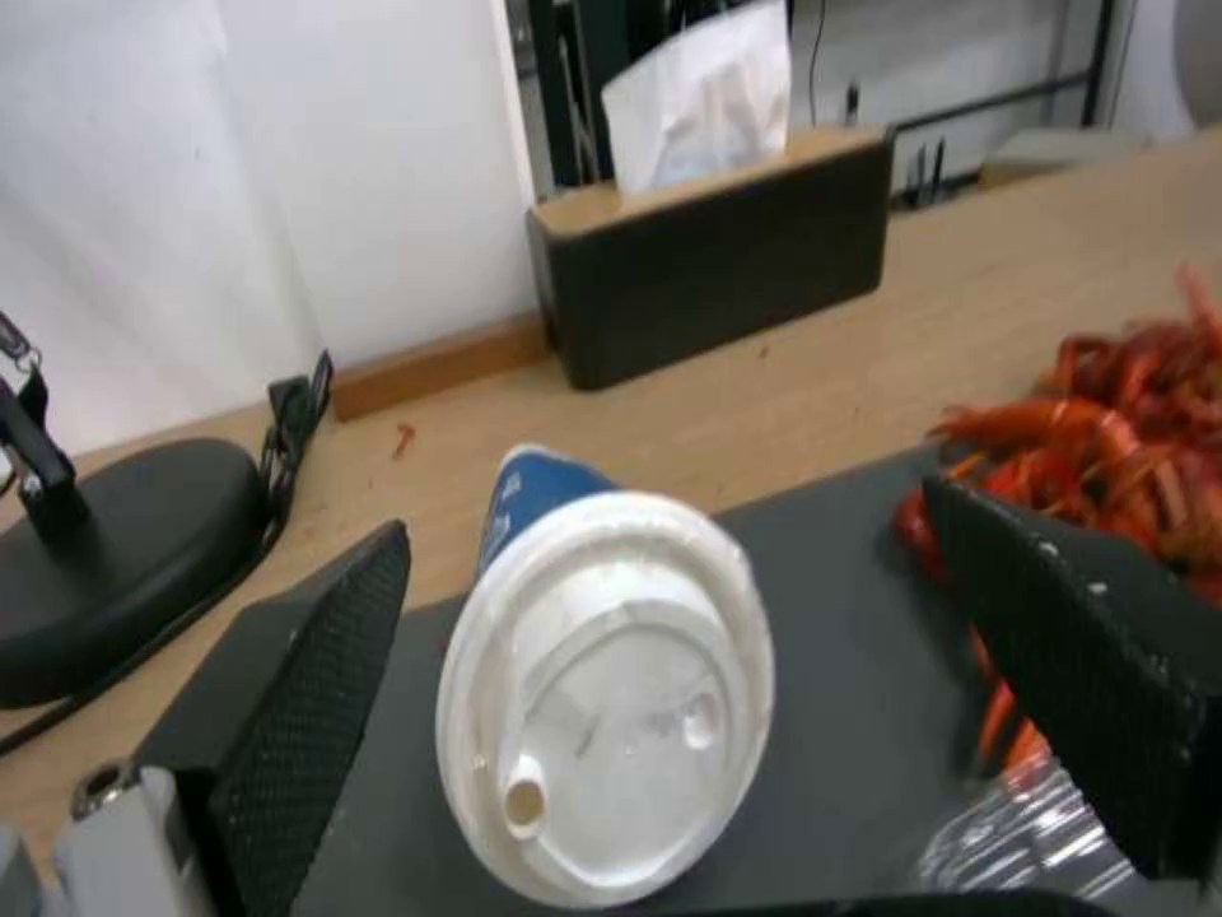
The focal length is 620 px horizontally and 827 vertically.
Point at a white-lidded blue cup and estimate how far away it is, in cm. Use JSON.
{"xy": [605, 674], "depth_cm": 14.3}
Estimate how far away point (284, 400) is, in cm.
40.6
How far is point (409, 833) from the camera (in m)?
0.20
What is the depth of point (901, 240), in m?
0.49
